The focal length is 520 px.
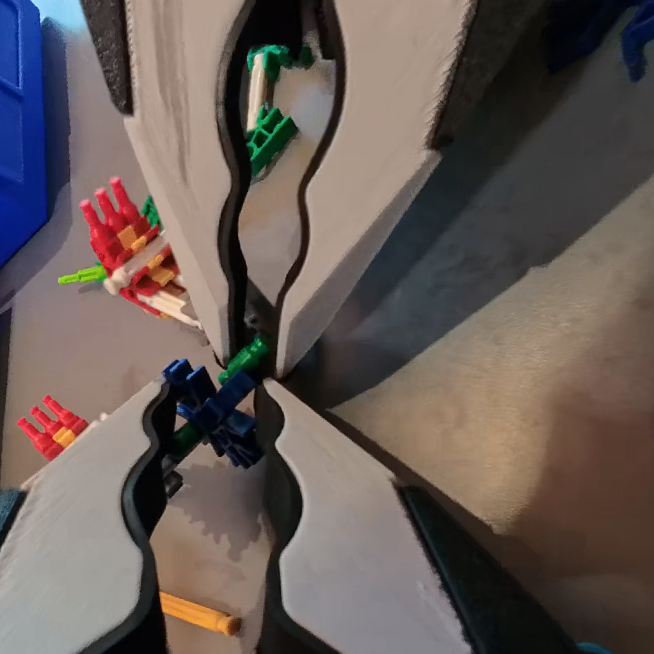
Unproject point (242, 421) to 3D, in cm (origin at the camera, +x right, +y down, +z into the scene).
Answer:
(-2.3, 2.6, 13.4)

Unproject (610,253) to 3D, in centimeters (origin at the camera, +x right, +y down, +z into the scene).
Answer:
(6.1, -1.4, 13.8)

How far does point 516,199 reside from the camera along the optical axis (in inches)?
6.06

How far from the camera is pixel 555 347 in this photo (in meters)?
0.135

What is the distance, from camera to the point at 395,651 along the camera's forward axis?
0.062 m

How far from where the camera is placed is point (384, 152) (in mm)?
115

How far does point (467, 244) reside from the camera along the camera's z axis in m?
0.156

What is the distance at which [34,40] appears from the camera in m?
0.344

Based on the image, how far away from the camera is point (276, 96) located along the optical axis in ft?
0.718

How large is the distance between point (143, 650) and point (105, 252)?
0.437 ft

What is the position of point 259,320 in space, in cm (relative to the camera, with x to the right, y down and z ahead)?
(-2.4, -0.1, 17.2)

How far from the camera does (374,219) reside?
120mm

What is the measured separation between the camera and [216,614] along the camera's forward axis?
14.3cm
